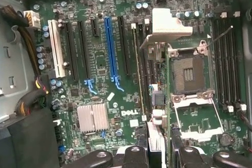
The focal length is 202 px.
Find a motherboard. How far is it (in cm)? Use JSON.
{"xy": [100, 67], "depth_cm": 31.6}
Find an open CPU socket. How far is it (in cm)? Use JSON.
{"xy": [188, 73], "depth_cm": 31.9}
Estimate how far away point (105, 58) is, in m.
0.32
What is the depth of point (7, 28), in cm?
26.0
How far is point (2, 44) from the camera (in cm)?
24.7
